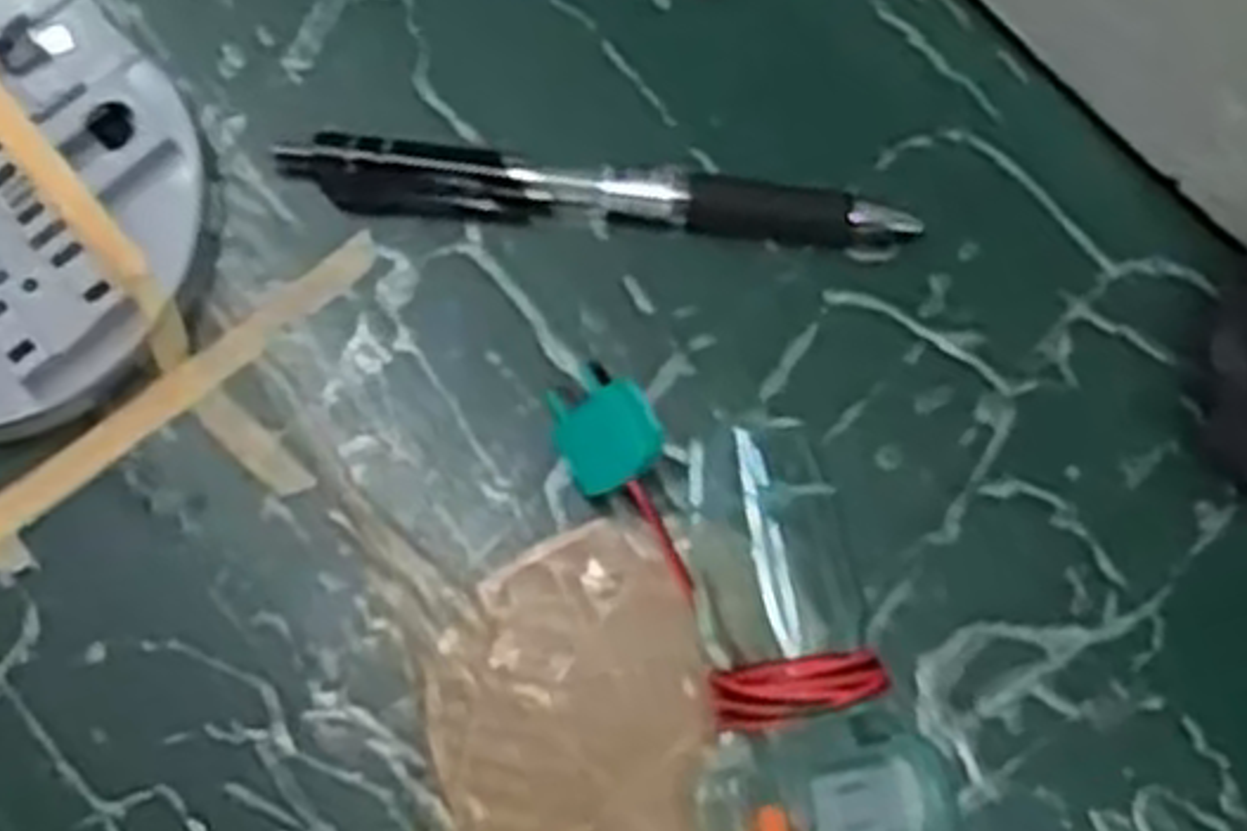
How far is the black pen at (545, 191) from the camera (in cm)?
38.0
